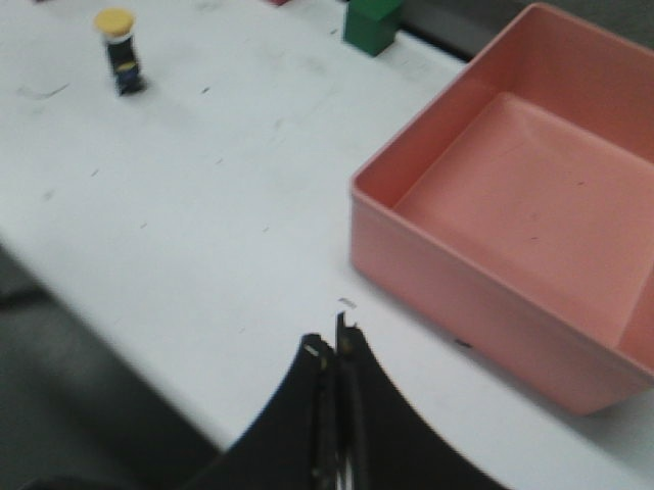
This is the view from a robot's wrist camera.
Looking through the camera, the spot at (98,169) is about 478 mm away.
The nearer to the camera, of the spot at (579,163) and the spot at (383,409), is the spot at (383,409).
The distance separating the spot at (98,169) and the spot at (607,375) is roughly 446 mm.
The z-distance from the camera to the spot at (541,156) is 520 mm.
